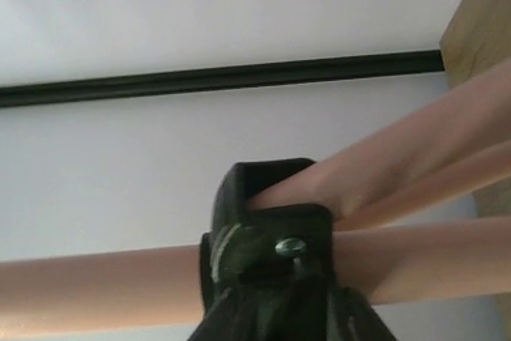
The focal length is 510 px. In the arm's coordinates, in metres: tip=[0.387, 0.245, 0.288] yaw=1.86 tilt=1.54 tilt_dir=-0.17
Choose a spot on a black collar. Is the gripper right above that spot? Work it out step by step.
Black collar: pixel (260, 225)
Where the gripper would land: (292, 317)
Error right in the picture ~ -0.017 m
Error up in the picture ~ 0.001 m
Picture right, in the arm's axes = (cos(yaw), sin(yaw)) = (cos(1.86), sin(1.86)) = (-0.285, 0.958)
Picture up, in the arm's axes = (-sin(yaw), cos(yaw)) = (-0.958, -0.285)
Move = error right * picture right + error up * picture up = -0.017 * (-0.285, 0.958) + 0.001 * (-0.958, -0.285) = (0.004, -0.017) m
Goal = tip + move = (0.387, 0.245) + (0.004, -0.017) = (0.391, 0.228) m
Distance to move = sqrt(0.004**2 + (-0.017)**2) = 0.017 m
Lined up (within 0.02 m)? 0.017 < 0.02, so yes
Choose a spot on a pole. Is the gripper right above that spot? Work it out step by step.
Pole: pixel (38, 297)
Where the gripper would land: (292, 317)
Error right in the picture ~ -0.002 m
Error up in the picture ~ -0.017 m (as if seen from straight overhead; perspective puts the point's pixel above the landing spot)
Picture right, in the arm's axes = (cos(yaw), sin(yaw)) = (cos(1.86), sin(1.86)) = (-0.285, 0.958)
Picture up, in the arm's axes = (-sin(yaw), cos(yaw)) = (-0.958, -0.285)
Move = error right * picture right + error up * picture up = -0.002 * (-0.285, 0.958) + (-0.017) * (-0.958, -0.285) = (0.017, 0.003) m
Goal = tip + move = (0.387, 0.245) + (0.017, 0.003) = (0.404, 0.248) m
Distance to move = sqrt(0.017**2 + 0.003**2) = 0.017 m
Lined up (within 0.02 m)? 0.017 < 0.02, so yes
